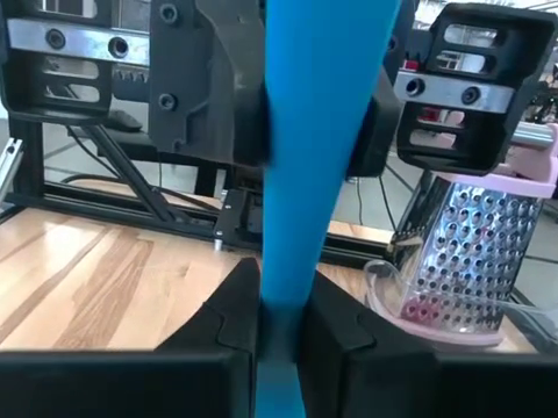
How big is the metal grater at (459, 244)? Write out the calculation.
Actual span ~ 16.6 cm
Edges: (432, 328), (479, 187)
Span in the image = sqrt((479 - 432)**2 + (328 - 187)**2) = 149 px
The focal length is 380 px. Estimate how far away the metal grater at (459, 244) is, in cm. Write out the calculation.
Distance = focal length * actual span / span in the image = 380 * 16.6 / 149 = 42.3 cm
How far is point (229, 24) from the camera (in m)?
0.079
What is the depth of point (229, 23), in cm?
8.0
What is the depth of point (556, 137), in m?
0.381
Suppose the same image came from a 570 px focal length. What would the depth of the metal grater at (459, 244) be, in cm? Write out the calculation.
Distance = focal length * actual span / span in the image = 570 * 16.6 / 149 = 63.5 cm
